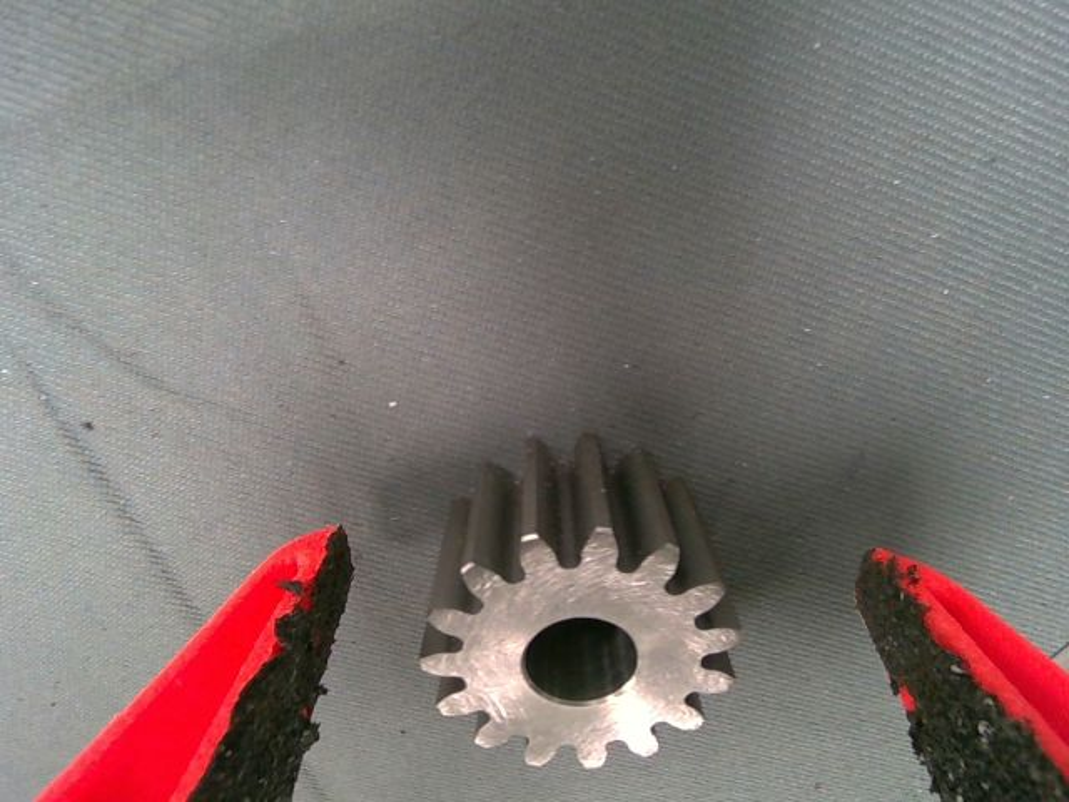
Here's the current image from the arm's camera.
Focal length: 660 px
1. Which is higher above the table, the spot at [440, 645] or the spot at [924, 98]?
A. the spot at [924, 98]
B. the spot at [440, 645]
B
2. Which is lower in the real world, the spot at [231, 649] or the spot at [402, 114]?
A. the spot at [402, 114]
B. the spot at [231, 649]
A
